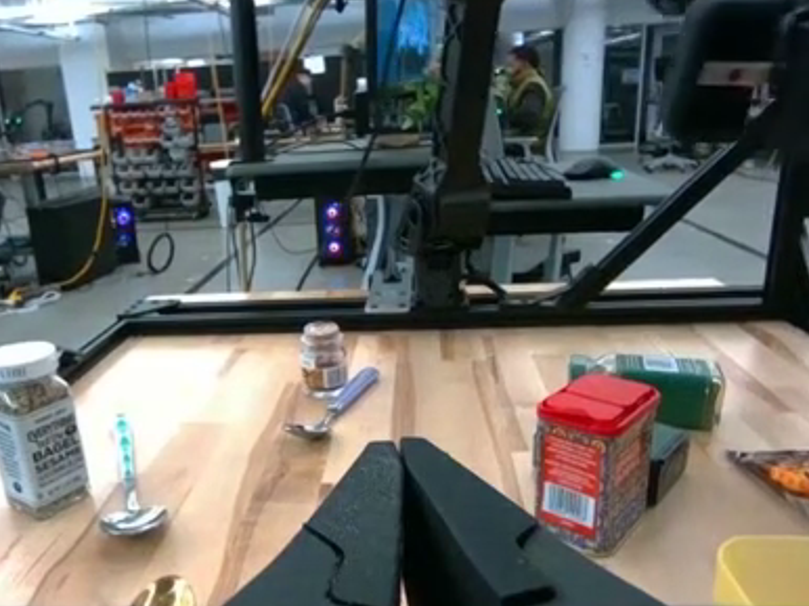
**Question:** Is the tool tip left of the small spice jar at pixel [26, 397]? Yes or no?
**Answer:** no

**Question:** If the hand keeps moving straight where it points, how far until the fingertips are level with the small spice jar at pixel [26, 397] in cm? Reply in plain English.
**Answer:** 29.1 cm more.

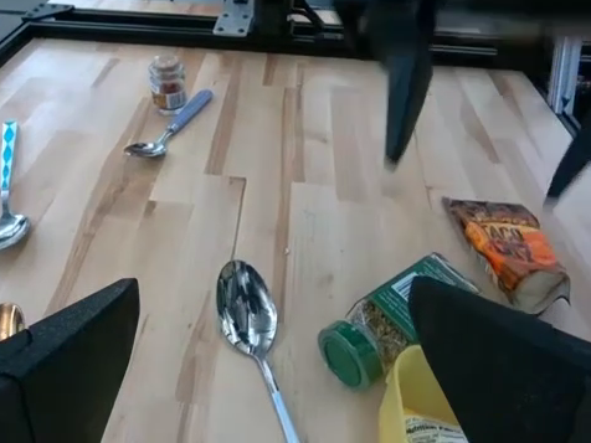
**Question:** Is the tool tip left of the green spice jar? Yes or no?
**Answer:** yes

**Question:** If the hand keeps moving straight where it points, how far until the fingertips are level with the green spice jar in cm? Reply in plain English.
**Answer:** 10.6 cm more.

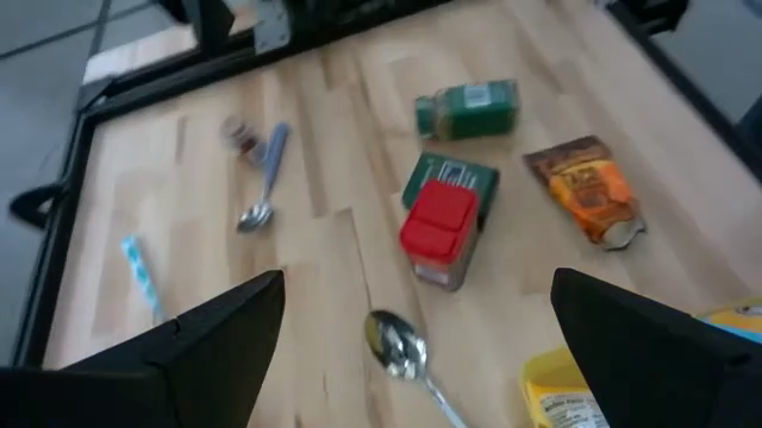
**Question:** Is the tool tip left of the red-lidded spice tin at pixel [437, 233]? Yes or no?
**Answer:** yes

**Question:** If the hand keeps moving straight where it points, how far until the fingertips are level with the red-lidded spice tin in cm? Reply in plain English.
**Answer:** 17.5 cm more.

